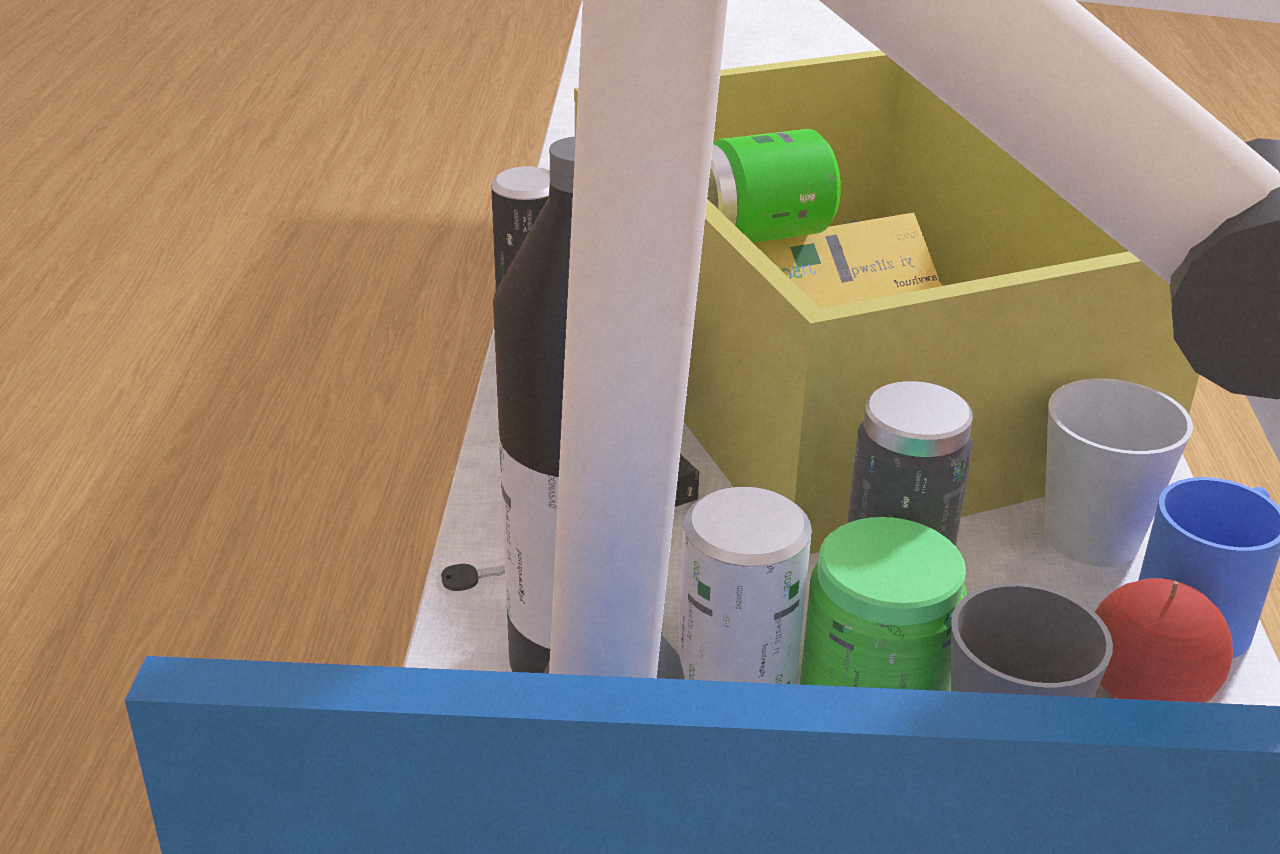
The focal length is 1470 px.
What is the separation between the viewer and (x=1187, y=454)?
2.215 metres

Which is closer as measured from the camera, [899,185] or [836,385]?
[836,385]

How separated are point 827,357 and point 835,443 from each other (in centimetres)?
6.4

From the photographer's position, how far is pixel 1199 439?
2.250 metres

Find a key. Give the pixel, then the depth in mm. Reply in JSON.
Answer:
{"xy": [467, 576], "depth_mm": 901}

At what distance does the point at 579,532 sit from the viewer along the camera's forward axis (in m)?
0.579

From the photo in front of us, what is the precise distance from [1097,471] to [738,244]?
25.7cm

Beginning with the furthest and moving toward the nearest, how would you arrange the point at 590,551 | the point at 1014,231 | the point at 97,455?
the point at 97,455 → the point at 1014,231 → the point at 590,551

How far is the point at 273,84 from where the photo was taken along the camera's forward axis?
3.471 m

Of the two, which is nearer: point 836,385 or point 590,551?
point 590,551

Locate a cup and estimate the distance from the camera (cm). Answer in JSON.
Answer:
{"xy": [1103, 480], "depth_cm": 88.0}

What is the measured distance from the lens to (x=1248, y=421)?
2.295 m

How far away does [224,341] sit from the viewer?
245.5 centimetres

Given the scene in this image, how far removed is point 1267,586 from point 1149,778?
44.1 cm

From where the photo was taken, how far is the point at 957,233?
3.934ft

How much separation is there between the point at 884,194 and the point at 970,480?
0.417 m

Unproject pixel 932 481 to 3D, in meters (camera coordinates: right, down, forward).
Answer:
(0.157, 0.029, 0.789)

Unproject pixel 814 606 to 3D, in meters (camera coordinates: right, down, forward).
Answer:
(0.092, 0.094, 0.772)

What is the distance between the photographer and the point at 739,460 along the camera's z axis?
0.971 meters
